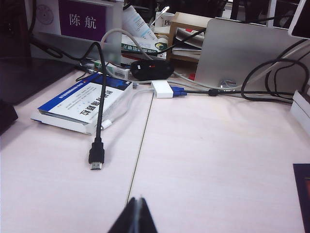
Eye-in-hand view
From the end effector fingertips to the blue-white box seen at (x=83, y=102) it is 339 millimetres.
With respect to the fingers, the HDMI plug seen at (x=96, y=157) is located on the left.
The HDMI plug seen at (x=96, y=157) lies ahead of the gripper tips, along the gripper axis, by 173 millimetres.
